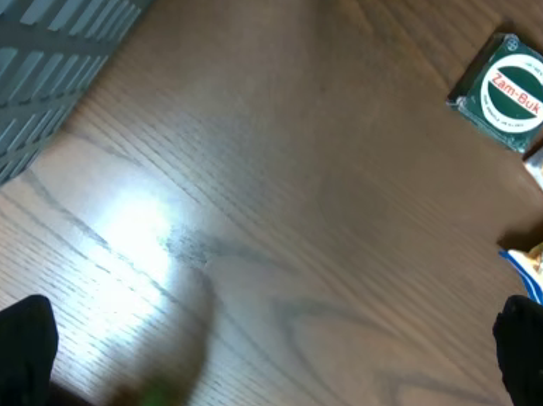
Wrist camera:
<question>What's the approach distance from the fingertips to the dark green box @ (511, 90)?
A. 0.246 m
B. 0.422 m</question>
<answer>A.</answer>
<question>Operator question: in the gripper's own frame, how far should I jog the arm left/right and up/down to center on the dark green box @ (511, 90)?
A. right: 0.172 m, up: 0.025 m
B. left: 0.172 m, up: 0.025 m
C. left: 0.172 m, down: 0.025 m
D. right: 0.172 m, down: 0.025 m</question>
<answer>D.</answer>
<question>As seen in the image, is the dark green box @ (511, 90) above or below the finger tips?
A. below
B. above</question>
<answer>B.</answer>
